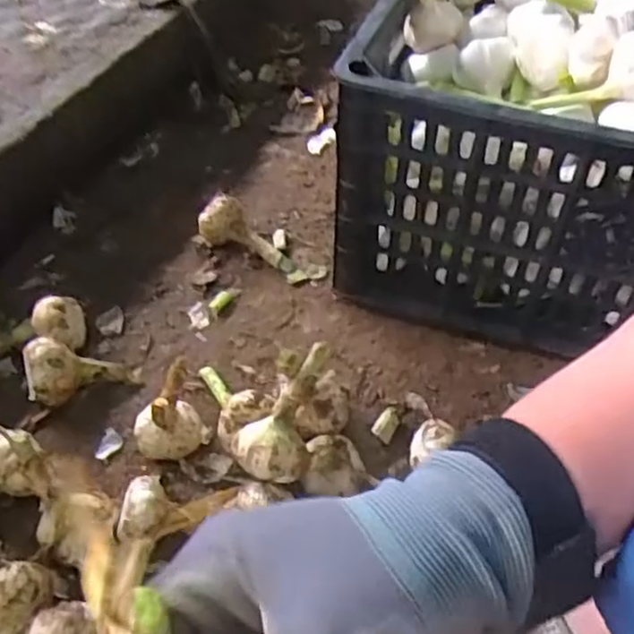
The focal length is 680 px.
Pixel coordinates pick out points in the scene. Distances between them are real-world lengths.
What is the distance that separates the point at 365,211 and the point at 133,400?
0.243 m

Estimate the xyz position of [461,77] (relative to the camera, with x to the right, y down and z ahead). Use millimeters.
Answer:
(120, -199, 564)

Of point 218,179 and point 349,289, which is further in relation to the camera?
point 218,179

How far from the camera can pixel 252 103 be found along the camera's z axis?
2.744 feet

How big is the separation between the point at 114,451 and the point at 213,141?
396mm

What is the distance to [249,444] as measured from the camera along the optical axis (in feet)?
1.524

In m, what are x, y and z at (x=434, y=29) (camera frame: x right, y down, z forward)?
(0.098, -0.240, 0.566)

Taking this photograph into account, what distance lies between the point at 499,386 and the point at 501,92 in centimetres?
24.6

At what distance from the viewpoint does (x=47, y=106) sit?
0.631 metres

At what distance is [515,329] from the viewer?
594 millimetres

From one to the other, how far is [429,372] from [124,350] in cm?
26.3

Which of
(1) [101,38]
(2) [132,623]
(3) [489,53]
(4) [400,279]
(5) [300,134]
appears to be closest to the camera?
(2) [132,623]

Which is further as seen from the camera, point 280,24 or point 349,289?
point 280,24

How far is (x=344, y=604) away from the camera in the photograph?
0.193m

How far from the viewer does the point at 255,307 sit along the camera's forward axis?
2.056ft

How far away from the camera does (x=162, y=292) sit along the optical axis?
63.8cm

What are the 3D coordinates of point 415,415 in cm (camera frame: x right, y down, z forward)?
(8.1, 8.1, 55.9)

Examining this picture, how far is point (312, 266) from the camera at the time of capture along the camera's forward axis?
66.4cm

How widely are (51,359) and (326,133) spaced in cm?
43.0

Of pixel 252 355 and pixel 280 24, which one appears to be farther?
pixel 280 24

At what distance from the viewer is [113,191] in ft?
2.248

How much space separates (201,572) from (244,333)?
0.399 metres

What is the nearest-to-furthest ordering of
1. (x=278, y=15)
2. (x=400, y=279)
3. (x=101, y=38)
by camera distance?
(x=400, y=279) < (x=101, y=38) < (x=278, y=15)
